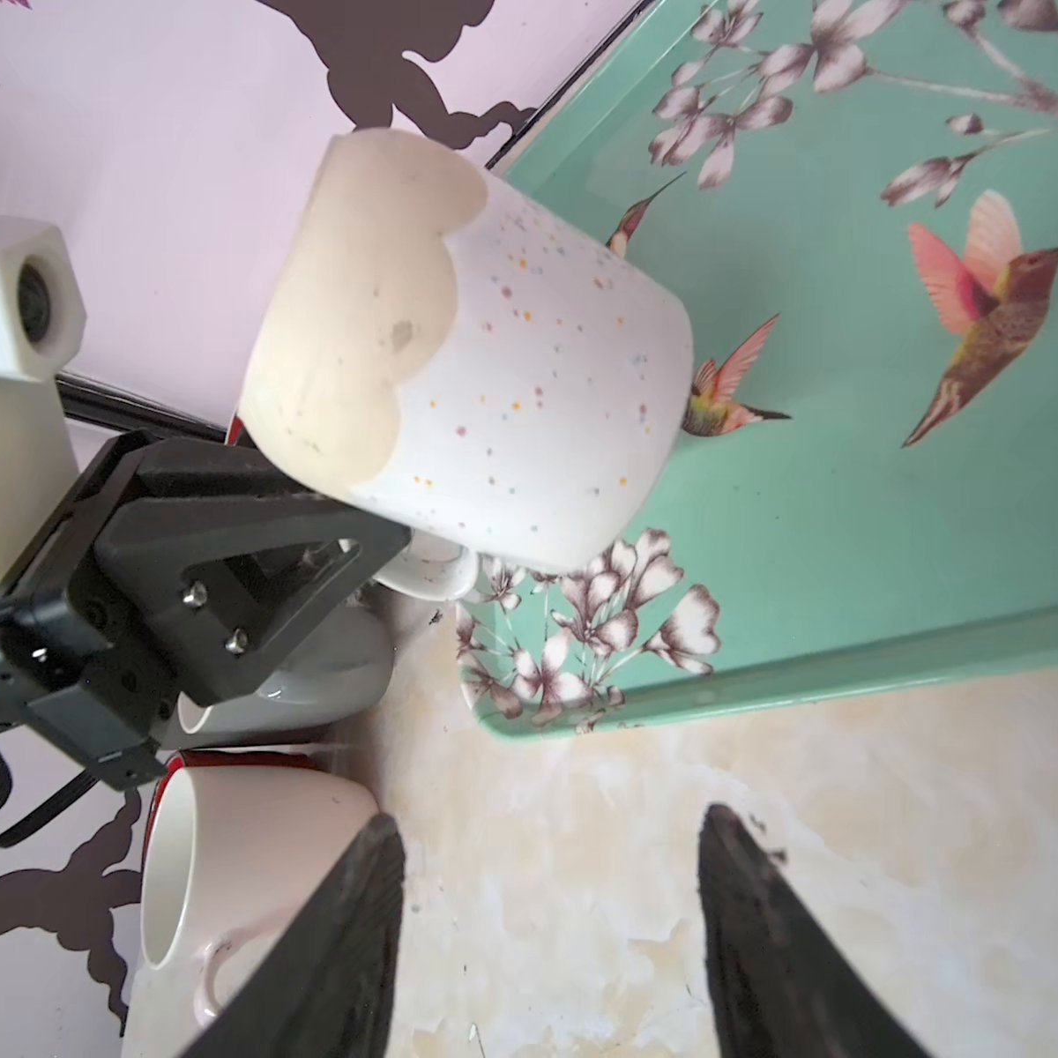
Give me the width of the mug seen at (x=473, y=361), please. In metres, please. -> 0.091 metres.
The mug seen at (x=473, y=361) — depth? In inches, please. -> 4.8 inches.
